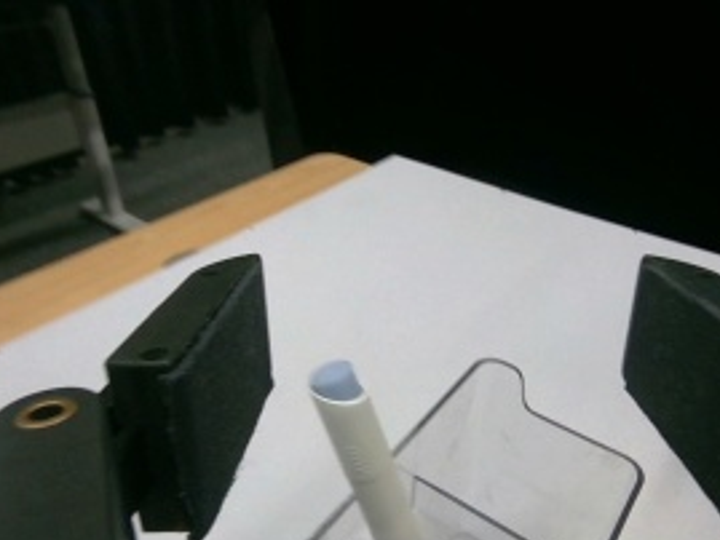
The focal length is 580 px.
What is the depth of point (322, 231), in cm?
47.7
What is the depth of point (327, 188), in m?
0.581
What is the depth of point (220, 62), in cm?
253.5
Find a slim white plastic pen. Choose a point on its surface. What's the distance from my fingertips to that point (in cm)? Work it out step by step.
Where the fingertips would meet: pixel (458, 331), depth ≈ 11.2 cm
Slim white plastic pen: pixel (341, 399), depth ≈ 13.5 cm
Ahead = object depth - fingertip depth = 13.5 - 11.2 = 2.3 cm
Right of the fingertips ≈ -2.5 cm
Down from the fingertips ≈ 1.6 cm
Distance = √(ahead² + right² + down²) = √(2.3² + (-2.5)² + 1.6²) = 3.8 cm
